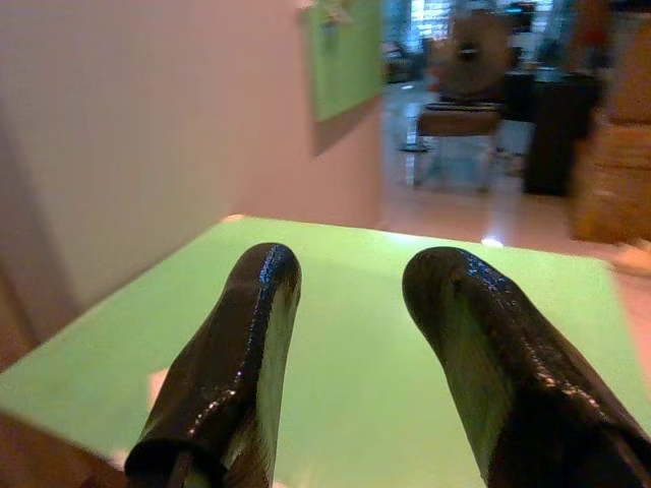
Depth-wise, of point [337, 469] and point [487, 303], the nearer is point [487, 303].
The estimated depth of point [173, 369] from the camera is 0.06 m.
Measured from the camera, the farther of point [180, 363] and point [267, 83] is point [267, 83].
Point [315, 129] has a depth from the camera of 1.00 m.
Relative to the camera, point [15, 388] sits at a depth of 0.41 m.
